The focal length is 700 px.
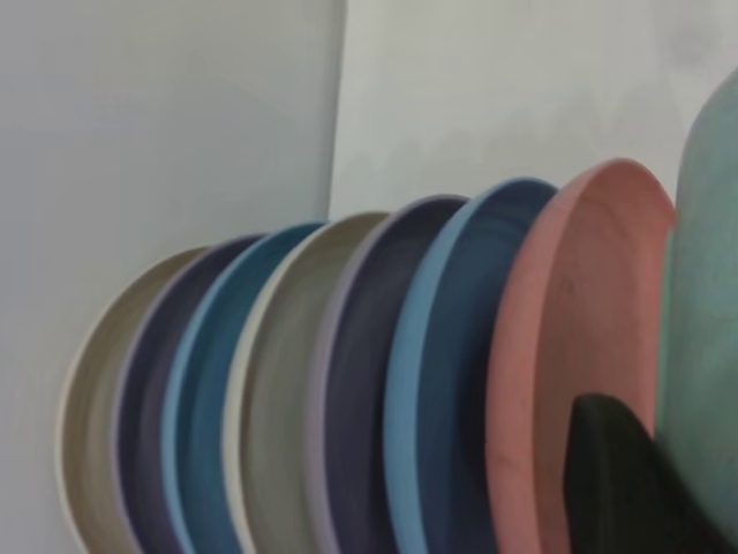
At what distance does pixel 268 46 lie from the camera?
50.8cm

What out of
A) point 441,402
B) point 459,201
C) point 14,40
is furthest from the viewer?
point 14,40

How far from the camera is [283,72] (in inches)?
20.41

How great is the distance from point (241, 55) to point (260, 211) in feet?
0.351

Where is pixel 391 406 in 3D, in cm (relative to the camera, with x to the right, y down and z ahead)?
(0.5, 4.1, 23.7)

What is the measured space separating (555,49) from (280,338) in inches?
10.41

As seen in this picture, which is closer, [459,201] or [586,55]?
[459,201]

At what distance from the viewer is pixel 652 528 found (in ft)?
0.287

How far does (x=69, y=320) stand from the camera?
0.398 m

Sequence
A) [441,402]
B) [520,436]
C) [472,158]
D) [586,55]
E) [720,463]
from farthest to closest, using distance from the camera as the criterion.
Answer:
1. [472,158]
2. [586,55]
3. [441,402]
4. [520,436]
5. [720,463]

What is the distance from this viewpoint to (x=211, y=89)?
0.471 meters

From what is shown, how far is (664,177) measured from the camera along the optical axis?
388mm

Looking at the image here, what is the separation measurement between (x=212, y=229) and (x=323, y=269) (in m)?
0.180

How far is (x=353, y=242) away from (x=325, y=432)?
0.376 ft

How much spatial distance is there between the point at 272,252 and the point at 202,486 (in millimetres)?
113

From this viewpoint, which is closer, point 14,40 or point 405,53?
point 14,40

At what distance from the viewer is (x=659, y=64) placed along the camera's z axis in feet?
1.308

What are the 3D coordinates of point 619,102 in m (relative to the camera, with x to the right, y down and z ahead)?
(0.139, -0.105, 0.408)

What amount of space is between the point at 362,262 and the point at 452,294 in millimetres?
40

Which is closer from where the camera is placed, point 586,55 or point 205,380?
point 205,380

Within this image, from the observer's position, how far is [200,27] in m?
0.463

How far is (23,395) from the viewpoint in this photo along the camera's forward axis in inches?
14.92

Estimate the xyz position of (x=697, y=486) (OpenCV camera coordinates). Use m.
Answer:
(0.046, 0.029, 0.103)
